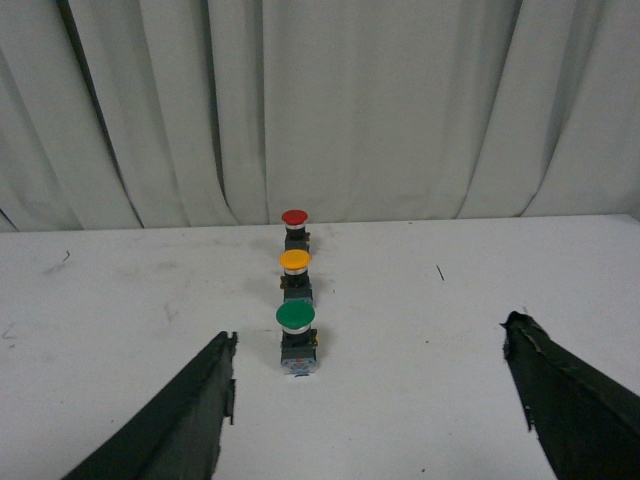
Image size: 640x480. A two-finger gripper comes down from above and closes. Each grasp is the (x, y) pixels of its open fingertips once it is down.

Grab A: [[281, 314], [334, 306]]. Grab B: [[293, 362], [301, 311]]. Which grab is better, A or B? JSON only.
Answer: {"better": "B", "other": "misses"}

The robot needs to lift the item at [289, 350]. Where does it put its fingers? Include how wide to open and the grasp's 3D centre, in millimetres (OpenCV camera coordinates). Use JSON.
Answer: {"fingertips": [[269, 337], [326, 332]], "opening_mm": 58, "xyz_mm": [-24, 92, 406]}

